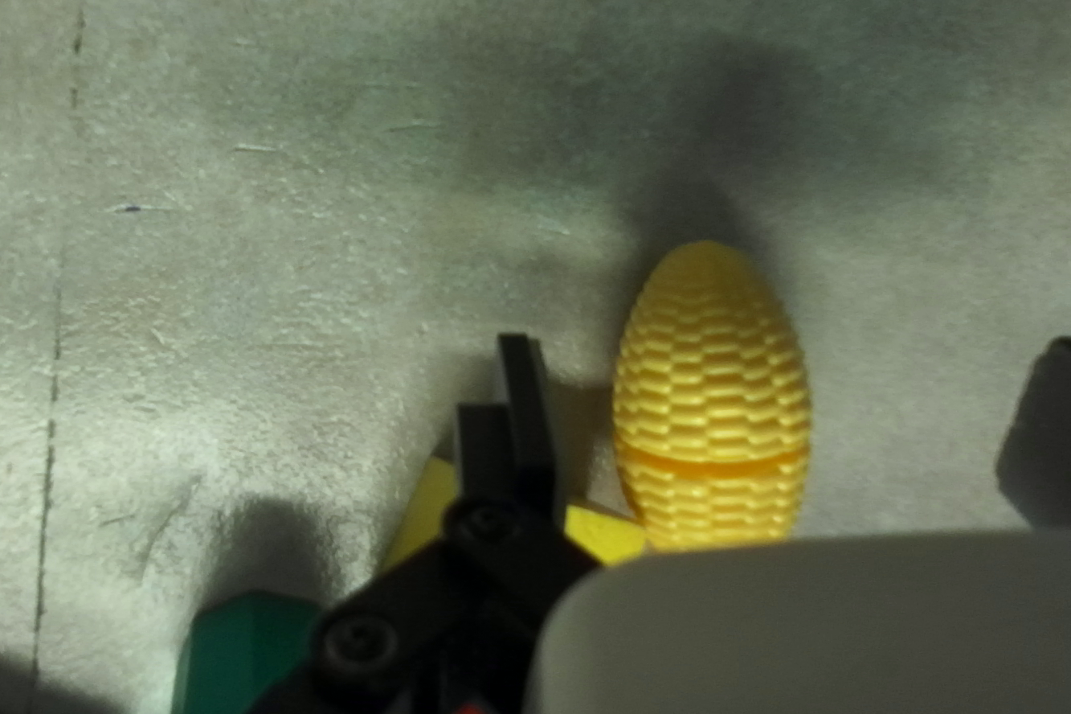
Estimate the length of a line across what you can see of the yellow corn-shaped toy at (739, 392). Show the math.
Real size ≈ 3.6 cm
Edges: (611, 401), (809, 388)
Size in the image = √((809 − 611)² + (401 − 388)²) = 198 px
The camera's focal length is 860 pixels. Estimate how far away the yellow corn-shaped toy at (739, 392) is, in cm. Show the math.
Distance from the camera = focal length × real size / size in the image = 860 × 3.6 / 198 = 15.6 cm
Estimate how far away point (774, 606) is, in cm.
7.6
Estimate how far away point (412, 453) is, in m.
0.188
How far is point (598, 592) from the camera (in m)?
0.079
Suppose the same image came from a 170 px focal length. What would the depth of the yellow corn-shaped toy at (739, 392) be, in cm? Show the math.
Distance from the camera = focal length × real size / size in the image = 170 × 3.6 / 198 = 3.1 cm
